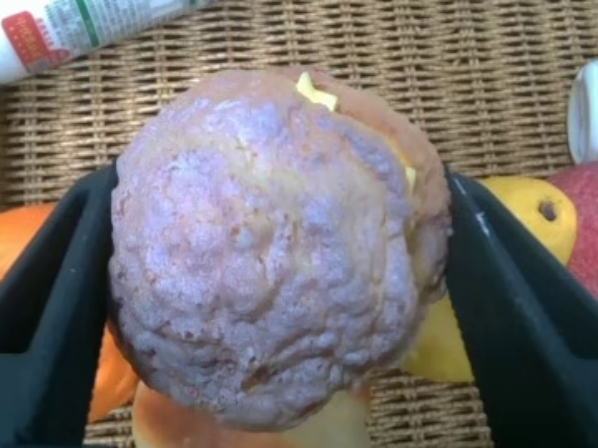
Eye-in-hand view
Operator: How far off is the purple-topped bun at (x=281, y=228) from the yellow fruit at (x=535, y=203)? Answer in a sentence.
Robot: The actual distance between the yellow fruit at (x=535, y=203) and the purple-topped bun at (x=281, y=228) is close to 10.6 cm.
